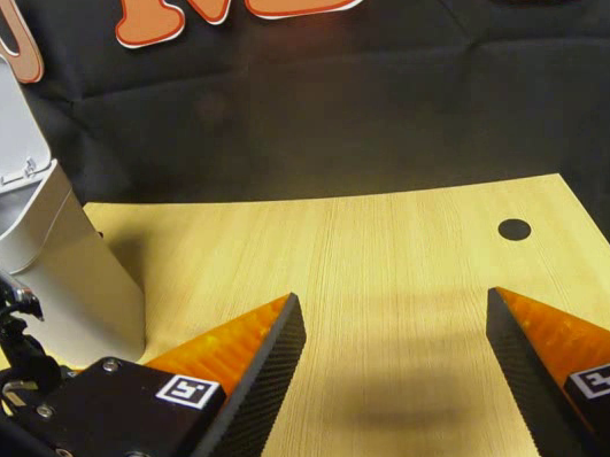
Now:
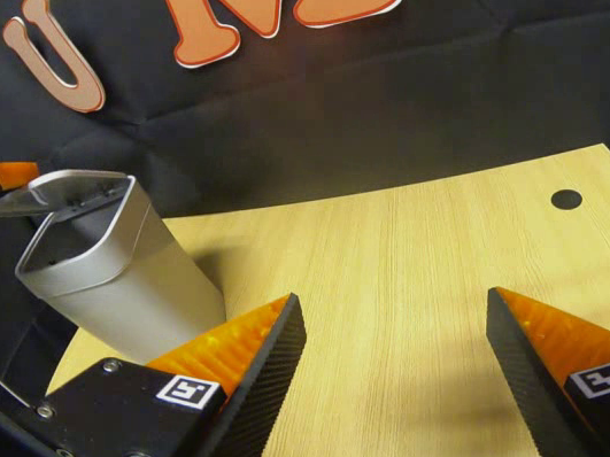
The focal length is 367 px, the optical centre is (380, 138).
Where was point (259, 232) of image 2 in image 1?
[187, 230]
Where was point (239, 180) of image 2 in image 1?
[171, 174]
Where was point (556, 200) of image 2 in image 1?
[503, 228]
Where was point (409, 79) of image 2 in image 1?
[360, 85]
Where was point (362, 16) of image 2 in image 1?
[318, 11]
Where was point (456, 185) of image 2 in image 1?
[397, 201]
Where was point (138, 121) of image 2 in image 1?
[74, 98]
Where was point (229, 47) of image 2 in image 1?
[172, 30]
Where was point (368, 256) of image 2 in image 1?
[294, 270]
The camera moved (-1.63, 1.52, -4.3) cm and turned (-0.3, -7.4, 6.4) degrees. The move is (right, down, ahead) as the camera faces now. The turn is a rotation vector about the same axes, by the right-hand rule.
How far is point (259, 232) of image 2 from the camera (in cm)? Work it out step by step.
In image 1: (187, 230)
Lens distortion: too large to triangulate
Depth by eye ≈ 68.3 cm
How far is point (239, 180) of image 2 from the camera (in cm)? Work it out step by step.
In image 1: (171, 174)
Lens distortion: too large to triangulate
Depth by eye ≈ 68.9 cm
